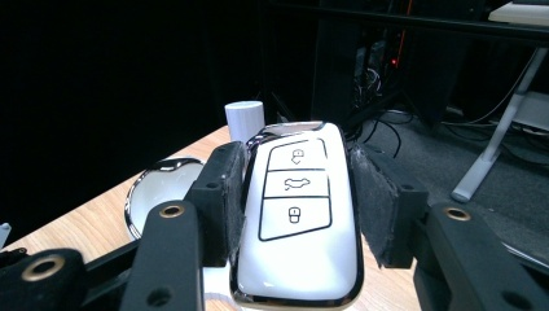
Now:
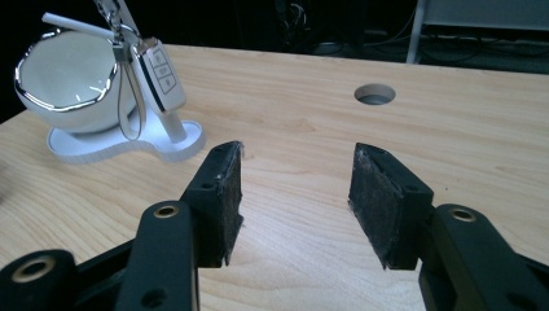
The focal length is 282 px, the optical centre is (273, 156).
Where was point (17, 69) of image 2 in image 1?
[128, 194]
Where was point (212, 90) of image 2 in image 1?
hidden
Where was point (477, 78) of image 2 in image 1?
out of view
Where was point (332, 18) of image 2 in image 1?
[406, 89]
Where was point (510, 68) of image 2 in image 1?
out of view
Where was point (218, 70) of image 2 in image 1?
hidden
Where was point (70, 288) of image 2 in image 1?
on the gripper
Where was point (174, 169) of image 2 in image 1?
out of view
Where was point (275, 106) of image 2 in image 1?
[379, 289]
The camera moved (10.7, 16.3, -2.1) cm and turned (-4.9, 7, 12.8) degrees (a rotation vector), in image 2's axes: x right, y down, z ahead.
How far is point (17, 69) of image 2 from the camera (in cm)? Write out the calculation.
Match in image 1: (128, 194)
Lens distortion: small
Without the rotation = (128, 194) rotated by (4.9, -7, -12.8) degrees = (94, 209)
Disparity in y = 209 - 69 = 140 px
Pixels from centre = 209 - 156 = 53 px
Depth = (focal length × move down - pixels from centre × move ahead) / disparity = (282 × 16.3 - 53 × (-2.1)) / 140 = (4596.6 - (-111.3)) / 140 = 4707.9 / 140 = 33.6 cm
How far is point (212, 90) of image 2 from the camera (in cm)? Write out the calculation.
Match in image 1: hidden, so can't triangulate
Depth ≈ 42.9 cm
